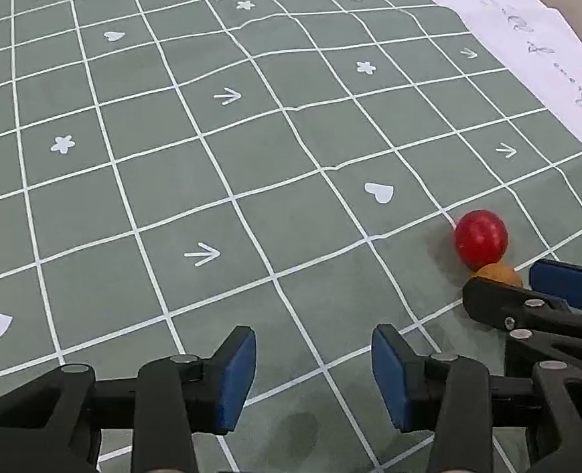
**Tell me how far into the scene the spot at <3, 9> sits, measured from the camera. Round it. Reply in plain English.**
Roughly 32 cm.

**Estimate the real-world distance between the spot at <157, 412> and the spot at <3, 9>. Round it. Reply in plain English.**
approx 38 cm

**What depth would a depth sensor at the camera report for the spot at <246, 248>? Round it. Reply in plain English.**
About 23 cm.

